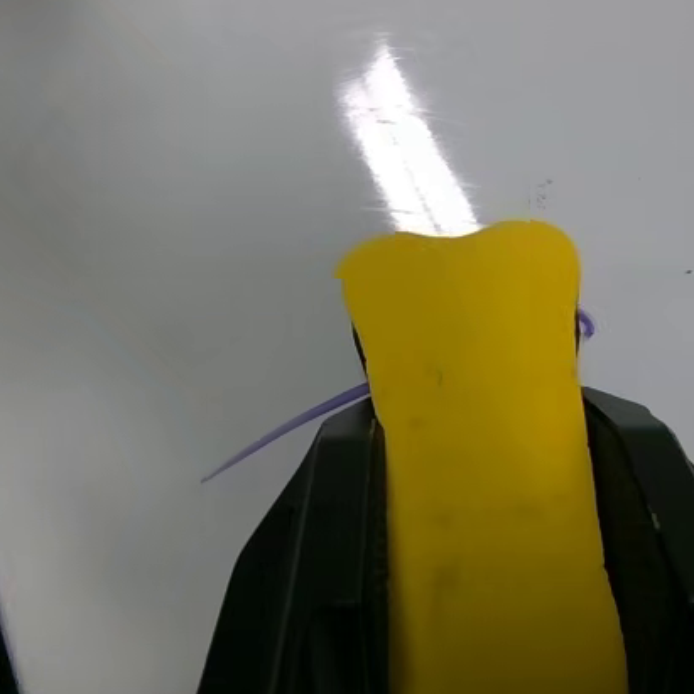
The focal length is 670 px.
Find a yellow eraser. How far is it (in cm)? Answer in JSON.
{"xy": [485, 461], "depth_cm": 7.9}
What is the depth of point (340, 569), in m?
0.062
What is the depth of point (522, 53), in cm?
13.0
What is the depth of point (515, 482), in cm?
7.8
